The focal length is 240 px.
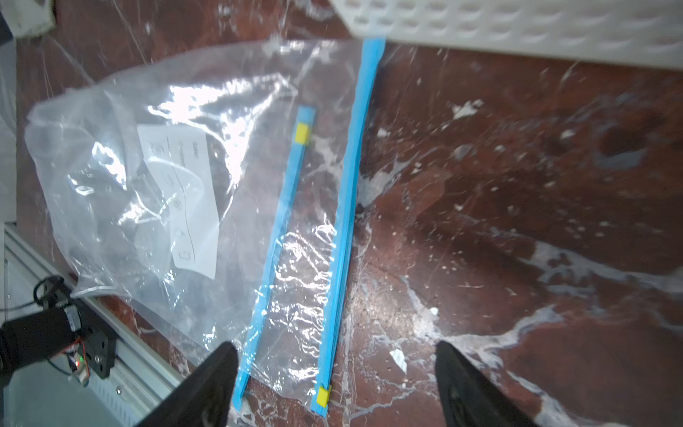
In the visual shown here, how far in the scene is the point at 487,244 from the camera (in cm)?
14.5

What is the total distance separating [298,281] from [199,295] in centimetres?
12.8

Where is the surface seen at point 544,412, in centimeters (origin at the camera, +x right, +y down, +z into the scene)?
(12.2, 10.6, 13.9)

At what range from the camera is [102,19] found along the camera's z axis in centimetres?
29.6

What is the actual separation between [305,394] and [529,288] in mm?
186

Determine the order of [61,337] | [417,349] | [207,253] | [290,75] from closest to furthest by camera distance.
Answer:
[417,349] → [290,75] → [207,253] → [61,337]

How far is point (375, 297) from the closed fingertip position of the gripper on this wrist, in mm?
87

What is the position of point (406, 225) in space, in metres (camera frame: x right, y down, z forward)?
(0.050, 0.007, 0.164)

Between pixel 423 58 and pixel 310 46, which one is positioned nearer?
pixel 423 58

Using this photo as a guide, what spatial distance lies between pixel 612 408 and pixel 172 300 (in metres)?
0.363

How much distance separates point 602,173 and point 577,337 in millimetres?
83

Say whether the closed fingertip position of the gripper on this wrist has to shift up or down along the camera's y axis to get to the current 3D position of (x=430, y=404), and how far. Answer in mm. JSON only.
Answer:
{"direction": "down", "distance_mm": 70}

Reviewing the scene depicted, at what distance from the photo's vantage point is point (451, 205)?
0.497ft

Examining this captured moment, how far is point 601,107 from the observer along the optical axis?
121 mm

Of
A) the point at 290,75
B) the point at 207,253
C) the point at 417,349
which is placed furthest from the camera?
the point at 207,253

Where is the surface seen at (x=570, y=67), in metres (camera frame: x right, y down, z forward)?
(0.123, -0.071, 0.124)

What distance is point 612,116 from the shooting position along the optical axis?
4.69 inches

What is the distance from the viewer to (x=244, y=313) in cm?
23.0

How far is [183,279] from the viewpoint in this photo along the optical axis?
0.866 ft

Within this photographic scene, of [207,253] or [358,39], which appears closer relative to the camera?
[358,39]

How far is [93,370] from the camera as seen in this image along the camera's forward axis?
360mm

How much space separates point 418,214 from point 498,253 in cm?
5.0

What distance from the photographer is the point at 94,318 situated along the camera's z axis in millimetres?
344

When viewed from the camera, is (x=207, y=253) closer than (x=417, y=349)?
No

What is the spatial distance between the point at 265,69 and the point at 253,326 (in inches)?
8.45

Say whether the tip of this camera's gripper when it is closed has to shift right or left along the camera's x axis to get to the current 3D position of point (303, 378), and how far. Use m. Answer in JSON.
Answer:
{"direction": "left", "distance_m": 0.026}

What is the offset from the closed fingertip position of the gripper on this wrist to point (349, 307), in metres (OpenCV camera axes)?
(0.012, 0.016, 0.091)
